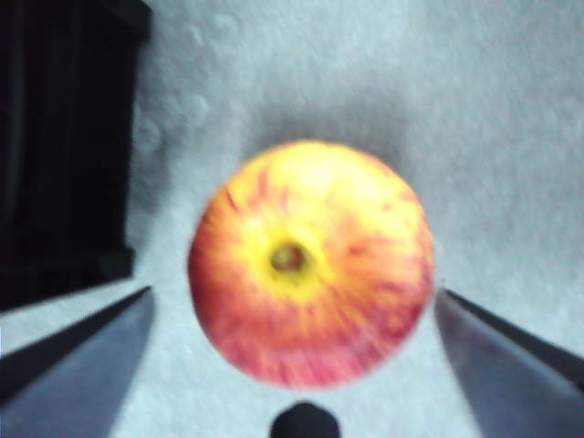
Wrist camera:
State how much farther from the camera the spot at (425, 187) is than the apple at (310, 262).
~60 millimeters
In terms of distance from the camera, does the spot at (446, 160) exceed the spot at (34, 61)?
yes
Under 200 millimeters from the camera, the spot at (301, 172)?
yes
How far is the spot at (443, 203) from me, looking through this camera?
~163 millimeters
Quick one: depth of the spot at (342, 77)?
~168 millimeters
